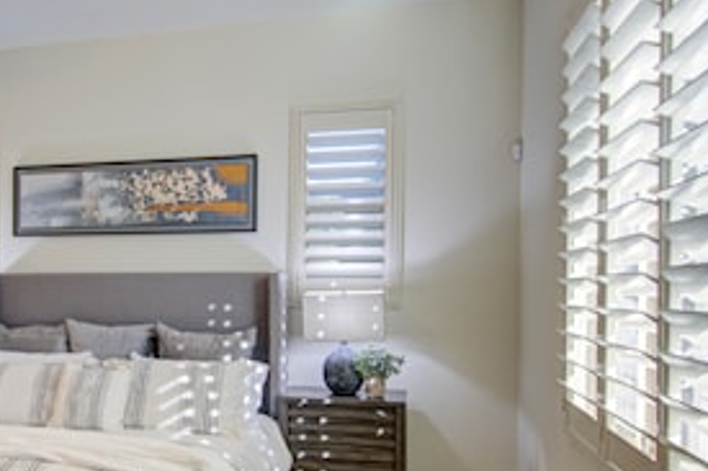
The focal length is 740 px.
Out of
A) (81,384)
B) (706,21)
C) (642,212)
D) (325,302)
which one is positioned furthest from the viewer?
(325,302)

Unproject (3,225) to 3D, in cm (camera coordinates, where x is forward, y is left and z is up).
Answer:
(478, 246, 8)

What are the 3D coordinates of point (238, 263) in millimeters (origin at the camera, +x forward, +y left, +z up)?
(4670, 761, -184)

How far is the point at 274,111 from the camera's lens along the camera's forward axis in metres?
4.73

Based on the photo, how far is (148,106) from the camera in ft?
15.7

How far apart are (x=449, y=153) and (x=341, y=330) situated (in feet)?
4.22

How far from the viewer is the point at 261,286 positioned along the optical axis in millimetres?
4457

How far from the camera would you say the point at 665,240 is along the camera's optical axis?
200 centimetres

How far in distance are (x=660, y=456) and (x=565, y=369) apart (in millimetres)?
1185

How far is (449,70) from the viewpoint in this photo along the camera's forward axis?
4677 mm

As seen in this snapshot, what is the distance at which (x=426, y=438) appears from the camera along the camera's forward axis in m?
4.57

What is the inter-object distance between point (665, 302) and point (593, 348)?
79cm

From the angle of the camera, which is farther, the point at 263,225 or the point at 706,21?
the point at 263,225

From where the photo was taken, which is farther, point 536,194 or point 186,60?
point 186,60

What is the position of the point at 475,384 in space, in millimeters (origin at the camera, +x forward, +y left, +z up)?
(4566, -661, -885)

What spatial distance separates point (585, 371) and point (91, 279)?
9.90 feet

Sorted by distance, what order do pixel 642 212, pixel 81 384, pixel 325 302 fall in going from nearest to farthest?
pixel 642 212 < pixel 81 384 < pixel 325 302

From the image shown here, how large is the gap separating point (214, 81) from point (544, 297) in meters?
2.42

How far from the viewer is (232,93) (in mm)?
4755

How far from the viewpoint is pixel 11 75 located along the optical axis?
4862mm

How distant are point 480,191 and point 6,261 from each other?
3.15m

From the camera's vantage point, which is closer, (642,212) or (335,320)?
(642,212)

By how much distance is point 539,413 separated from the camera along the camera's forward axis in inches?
153
